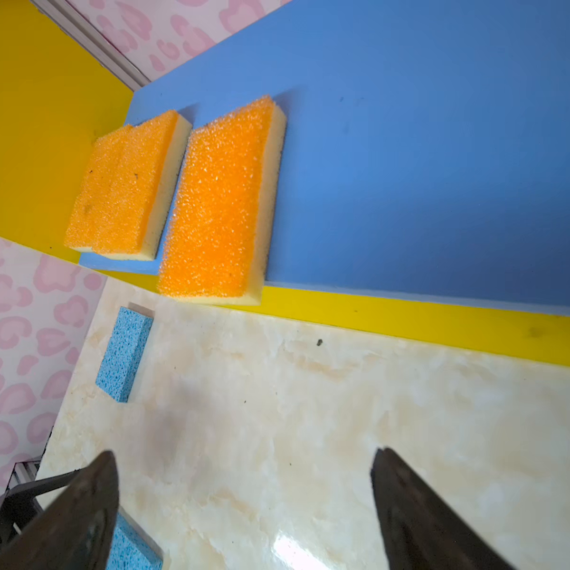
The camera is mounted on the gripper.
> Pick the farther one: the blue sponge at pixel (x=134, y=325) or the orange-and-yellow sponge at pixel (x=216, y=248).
the blue sponge
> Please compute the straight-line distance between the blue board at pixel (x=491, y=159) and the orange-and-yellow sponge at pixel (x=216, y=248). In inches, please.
5.1 in
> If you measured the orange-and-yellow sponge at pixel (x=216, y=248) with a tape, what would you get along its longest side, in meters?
0.117 m
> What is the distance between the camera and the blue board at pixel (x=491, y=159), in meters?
0.126 m
